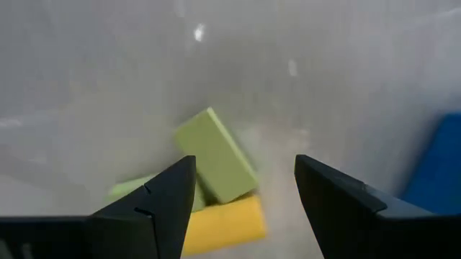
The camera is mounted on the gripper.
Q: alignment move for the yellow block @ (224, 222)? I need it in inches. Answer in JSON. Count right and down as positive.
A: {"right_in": -0.5, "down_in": 2.5}
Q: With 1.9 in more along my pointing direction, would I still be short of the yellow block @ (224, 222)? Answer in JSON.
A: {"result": false}
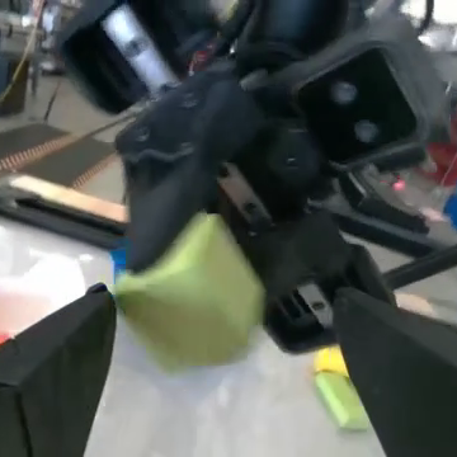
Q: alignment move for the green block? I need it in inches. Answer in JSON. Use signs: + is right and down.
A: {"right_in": -0.4, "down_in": -0.1}
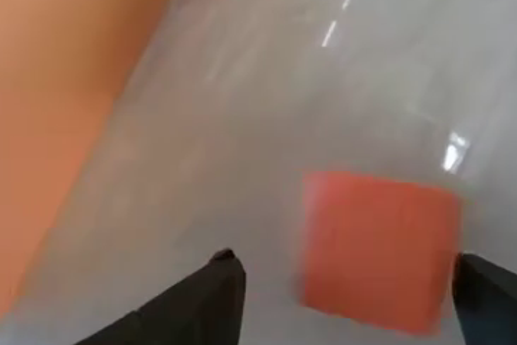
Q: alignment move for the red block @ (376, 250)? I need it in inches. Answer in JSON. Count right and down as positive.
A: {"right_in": 0.2, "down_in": -0.2}
